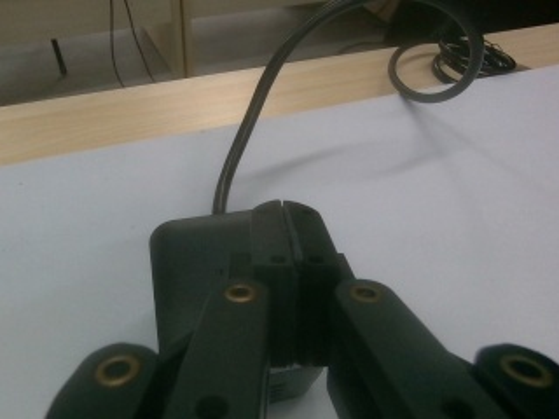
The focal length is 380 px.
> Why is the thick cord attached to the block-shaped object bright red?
The cord isn't red; it is black.
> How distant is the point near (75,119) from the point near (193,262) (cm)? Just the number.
22.8
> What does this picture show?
A black robot gripper is over a black, block-shaped object with a thick cable, on a white surface with a light wooden edge behind it.
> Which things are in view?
Black gripper, black block-shaped object, cables, white surface, light wood
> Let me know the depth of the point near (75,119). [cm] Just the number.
29.3
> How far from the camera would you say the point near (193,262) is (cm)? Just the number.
13.2
